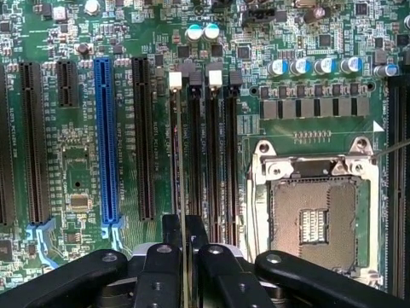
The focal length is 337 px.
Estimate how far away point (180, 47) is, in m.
0.188
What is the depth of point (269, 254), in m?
0.107
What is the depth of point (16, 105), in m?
0.191
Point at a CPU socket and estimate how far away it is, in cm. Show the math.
Location: (315, 221)
Edge pixels: (245, 213), (379, 211)
Span in the image = √((379 − 245)² + (213 − 211)²) = 134 px
Real span ≈ 7.8 cm
Distance = focal length × real span / span in the image = 337 × 7.8 / 134 = 19.6 cm
